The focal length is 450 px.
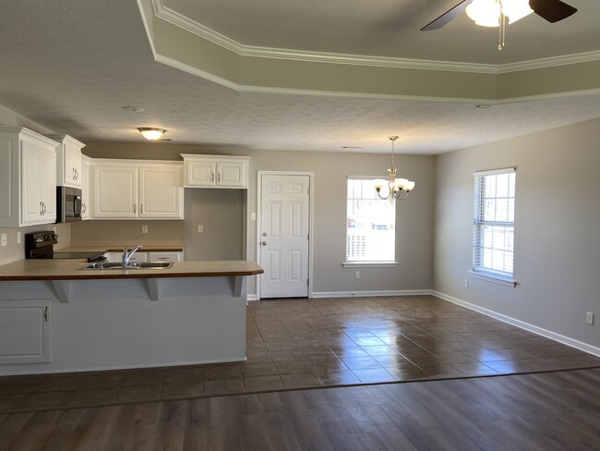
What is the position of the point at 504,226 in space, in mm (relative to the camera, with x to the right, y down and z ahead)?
(2601, 18, 5758)

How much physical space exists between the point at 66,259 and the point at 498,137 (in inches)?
201

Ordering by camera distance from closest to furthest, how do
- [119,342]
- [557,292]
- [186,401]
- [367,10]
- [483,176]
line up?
[367,10] < [186,401] < [119,342] < [557,292] < [483,176]

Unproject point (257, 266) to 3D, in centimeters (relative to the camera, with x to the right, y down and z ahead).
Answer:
(-39, 37, 407)

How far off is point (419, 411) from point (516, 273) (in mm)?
3034

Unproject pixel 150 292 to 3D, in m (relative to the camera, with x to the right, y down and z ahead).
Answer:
(-1.28, 0.57, 3.88)

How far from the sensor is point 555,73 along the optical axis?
3623 millimetres

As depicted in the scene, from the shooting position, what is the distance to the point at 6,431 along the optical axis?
2.79m

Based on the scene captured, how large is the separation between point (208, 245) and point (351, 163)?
2527mm

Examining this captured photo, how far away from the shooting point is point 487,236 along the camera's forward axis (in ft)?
20.0

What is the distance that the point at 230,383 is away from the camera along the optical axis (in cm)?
359

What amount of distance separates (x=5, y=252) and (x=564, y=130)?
568cm

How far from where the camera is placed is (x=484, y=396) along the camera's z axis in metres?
3.37

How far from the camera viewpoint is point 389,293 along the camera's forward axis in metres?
7.26

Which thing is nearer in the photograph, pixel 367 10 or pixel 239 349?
pixel 367 10

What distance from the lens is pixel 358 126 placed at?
4.79 meters

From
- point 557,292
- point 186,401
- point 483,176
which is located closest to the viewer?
point 186,401

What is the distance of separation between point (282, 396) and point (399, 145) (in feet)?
13.2

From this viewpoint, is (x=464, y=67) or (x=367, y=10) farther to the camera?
(x=464, y=67)

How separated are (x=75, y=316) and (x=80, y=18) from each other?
8.19ft

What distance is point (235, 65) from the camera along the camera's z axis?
134 inches

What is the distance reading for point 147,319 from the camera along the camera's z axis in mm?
3930

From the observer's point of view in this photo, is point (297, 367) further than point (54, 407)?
Yes
